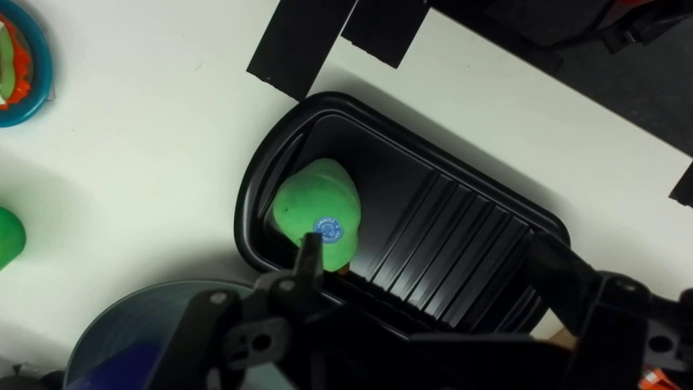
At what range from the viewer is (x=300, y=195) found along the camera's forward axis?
10.58 inches

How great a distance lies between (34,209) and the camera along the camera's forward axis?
34.1cm

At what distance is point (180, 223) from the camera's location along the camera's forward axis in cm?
34.1

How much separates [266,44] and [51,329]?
32.5 cm

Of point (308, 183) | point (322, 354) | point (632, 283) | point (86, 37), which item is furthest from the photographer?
point (86, 37)

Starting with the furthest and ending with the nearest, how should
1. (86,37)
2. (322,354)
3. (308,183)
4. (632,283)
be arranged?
(86,37), (308,183), (632,283), (322,354)

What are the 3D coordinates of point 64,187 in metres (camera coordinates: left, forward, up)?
(0.240, 0.336, 0.007)

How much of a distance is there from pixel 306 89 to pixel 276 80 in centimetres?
2.4

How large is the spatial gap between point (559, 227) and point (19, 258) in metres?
0.454

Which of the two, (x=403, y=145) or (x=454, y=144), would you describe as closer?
(x=403, y=145)

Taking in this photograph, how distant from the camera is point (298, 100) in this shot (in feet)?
1.027

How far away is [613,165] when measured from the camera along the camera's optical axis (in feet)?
1.040

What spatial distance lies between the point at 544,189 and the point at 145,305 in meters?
0.348

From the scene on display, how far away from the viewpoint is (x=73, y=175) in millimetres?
333

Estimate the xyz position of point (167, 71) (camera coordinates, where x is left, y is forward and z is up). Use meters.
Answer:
(0.142, 0.312, 0.098)

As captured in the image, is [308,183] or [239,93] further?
[239,93]

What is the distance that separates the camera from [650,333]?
0.111m

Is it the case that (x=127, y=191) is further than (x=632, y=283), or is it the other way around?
(x=127, y=191)

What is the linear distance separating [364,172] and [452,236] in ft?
0.296

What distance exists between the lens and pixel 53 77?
31.5cm

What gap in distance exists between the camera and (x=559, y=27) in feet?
2.403

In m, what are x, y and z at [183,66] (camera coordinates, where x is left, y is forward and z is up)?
(0.129, 0.310, 0.102)

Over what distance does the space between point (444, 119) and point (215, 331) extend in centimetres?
26.0
